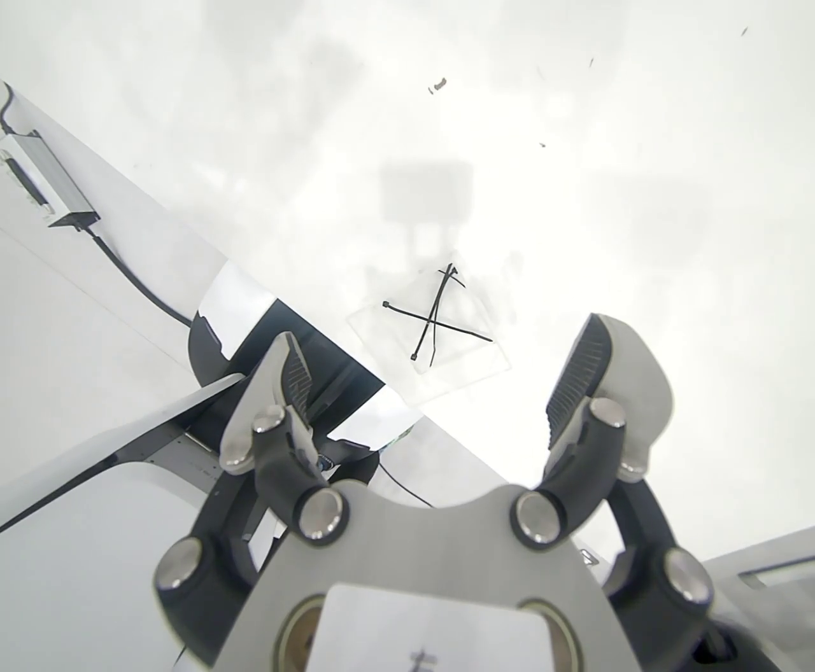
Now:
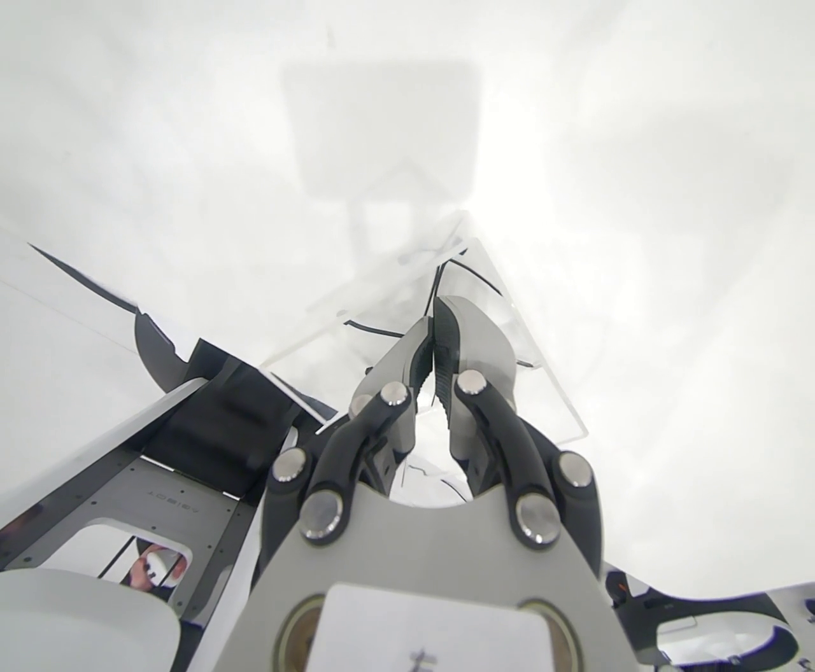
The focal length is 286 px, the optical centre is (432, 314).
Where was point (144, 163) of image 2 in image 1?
[295, 217]
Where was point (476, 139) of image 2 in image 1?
[460, 215]
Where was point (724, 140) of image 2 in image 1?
[578, 224]
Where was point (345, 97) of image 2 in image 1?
[399, 194]
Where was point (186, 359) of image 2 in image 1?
[228, 357]
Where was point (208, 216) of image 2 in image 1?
[320, 244]
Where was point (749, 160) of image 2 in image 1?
[592, 233]
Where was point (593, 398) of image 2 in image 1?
[534, 370]
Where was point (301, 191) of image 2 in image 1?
[370, 234]
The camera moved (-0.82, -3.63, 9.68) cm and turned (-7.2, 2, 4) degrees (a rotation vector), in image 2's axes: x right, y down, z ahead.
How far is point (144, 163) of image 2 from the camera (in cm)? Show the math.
Same point in image 1: (295, 217)
Lens distortion: small
With the camera's turn undone = (295, 217) rotated by (7.2, -2, -4) degrees = (267, 184)
Parallax in x = 267 − 144 = 123 px
Pixels from centre = 267 − 432 = -165 px
Depth = (focal length × move right − pixels from centre × move ahead) / parallax = (286 × (-0.82) − (-165) × 9.68) / 123 = (-234.52 − (-1597.2)) / 123 = 1362.68 / 123 = 11.1 cm
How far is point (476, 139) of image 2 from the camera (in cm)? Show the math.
Same point in image 1: (460, 215)
Lens distortion: small
With the camera's turn undone = (460, 215) rotated by (7.2, -2, -4) degrees = (443, 172)
Parallax in x = 443 − 476 = -33 px
Pixels from centre = 443 − 432 = 11 px
Depth = (focal length × move right − pixels from centre × move ahead) / parallax = (286 × (-0.82) − 11 × 9.68) / (-33) = (-234.52 − 106.48) / (-33) = -341 / (-33) = 10.3 cm
